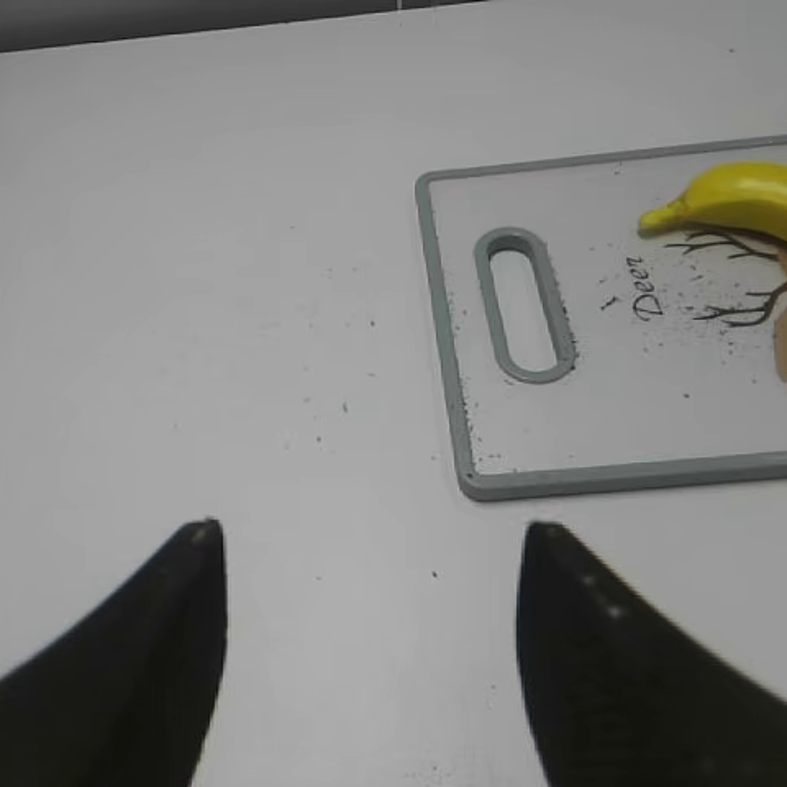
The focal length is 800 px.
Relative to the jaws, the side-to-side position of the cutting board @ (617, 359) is 12.5 cm to the right.
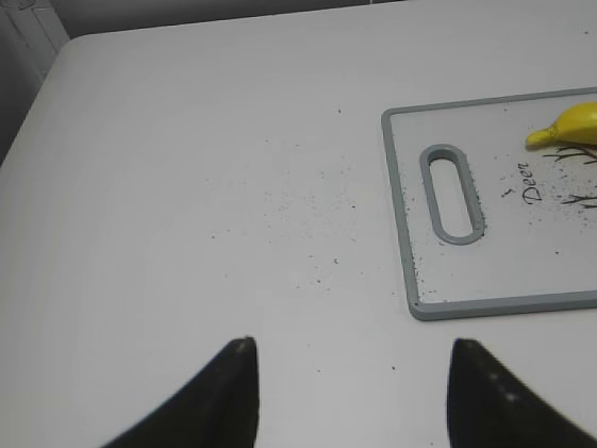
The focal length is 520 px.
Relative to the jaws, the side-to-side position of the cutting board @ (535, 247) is 13.9 cm to the right.
